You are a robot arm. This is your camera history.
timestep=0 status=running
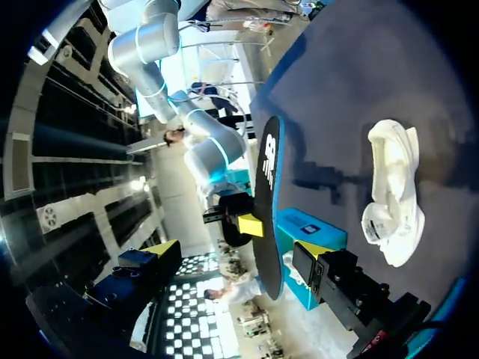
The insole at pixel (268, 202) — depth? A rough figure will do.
Around 0.17 m.

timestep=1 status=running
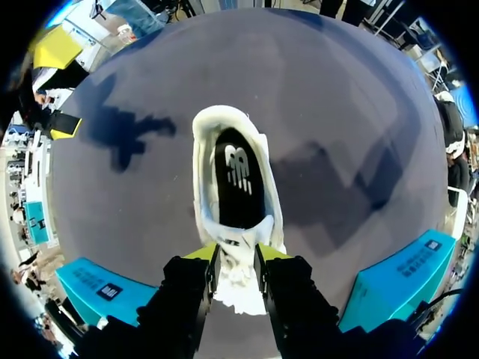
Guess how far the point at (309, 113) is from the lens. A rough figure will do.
Around 0.21 m.

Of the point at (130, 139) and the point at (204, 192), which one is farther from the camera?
The point at (130, 139).

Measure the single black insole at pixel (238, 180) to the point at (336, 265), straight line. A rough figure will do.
Around 0.23 m.

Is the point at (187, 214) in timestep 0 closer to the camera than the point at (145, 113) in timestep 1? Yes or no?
No.

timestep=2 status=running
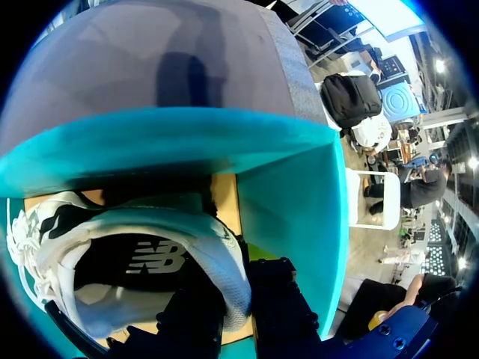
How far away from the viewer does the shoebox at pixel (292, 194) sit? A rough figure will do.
Around 0.11 m.

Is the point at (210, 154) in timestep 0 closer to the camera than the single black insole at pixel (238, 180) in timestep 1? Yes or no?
No.

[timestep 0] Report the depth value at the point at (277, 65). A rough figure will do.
Around 0.51 m.

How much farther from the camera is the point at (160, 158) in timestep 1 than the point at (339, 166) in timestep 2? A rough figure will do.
0.17 m.

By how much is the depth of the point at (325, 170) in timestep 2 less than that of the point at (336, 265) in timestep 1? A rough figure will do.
0.14 m.

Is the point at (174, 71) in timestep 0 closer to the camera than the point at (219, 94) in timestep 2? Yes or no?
No.

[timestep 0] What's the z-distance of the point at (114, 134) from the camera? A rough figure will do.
Around 4.74 m.

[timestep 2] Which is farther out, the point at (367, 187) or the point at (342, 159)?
The point at (367, 187).

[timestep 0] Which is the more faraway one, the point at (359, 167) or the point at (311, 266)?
The point at (359, 167).

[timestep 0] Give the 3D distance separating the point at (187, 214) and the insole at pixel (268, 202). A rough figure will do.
Around 8.10 m.

